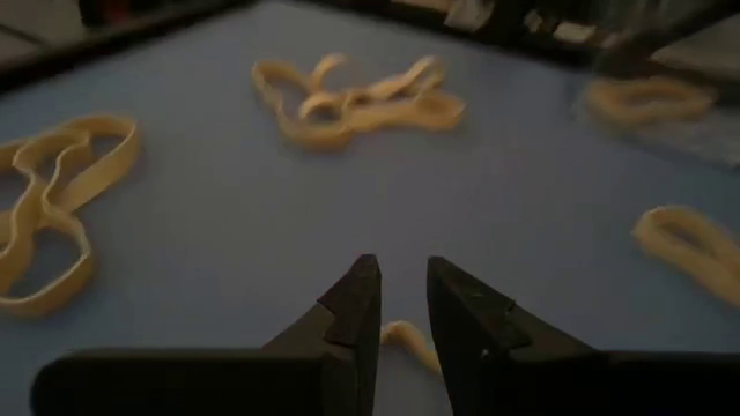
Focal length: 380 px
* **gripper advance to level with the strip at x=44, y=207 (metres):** 0.108
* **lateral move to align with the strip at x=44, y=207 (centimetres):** left 20.3
